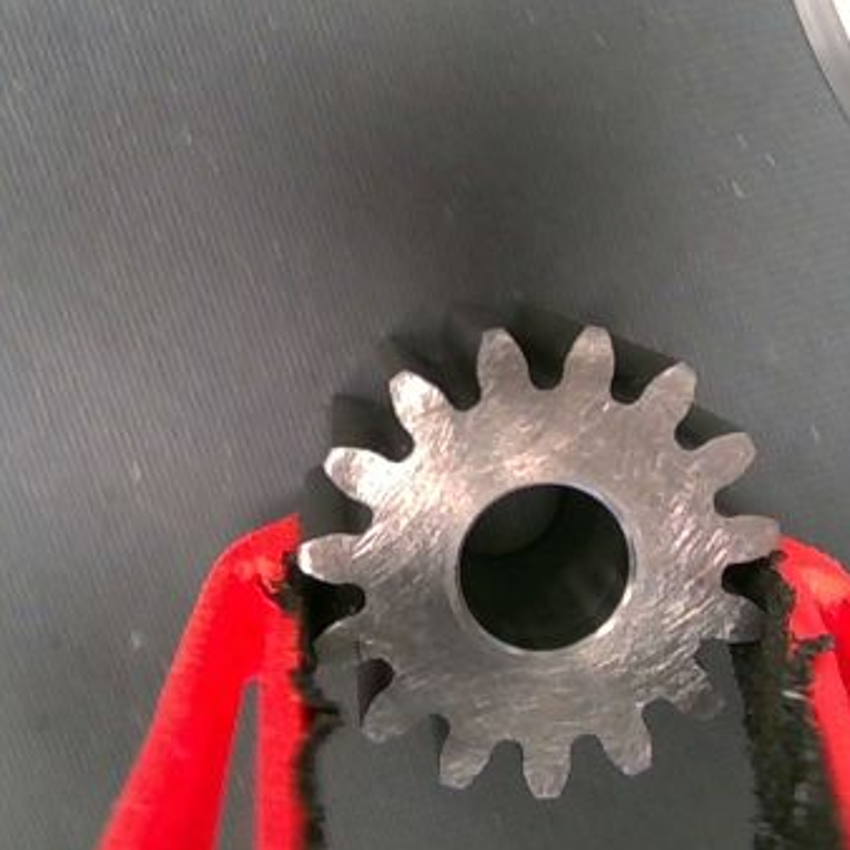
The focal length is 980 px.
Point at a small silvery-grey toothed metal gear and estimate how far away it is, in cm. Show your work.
Position in the image: (577, 438)
Opposite edges: (476, 772), (604, 330)
Span in the image = √((604 − 476)² + (772 − 330)²) = 460 px
Actual span ≈ 4.1 cm
Distance = focal length × actual span / span in the image = 980 × 4.1 / 460 = 8.7 cm
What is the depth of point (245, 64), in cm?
10.0
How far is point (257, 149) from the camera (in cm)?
10.1
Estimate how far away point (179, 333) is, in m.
0.10
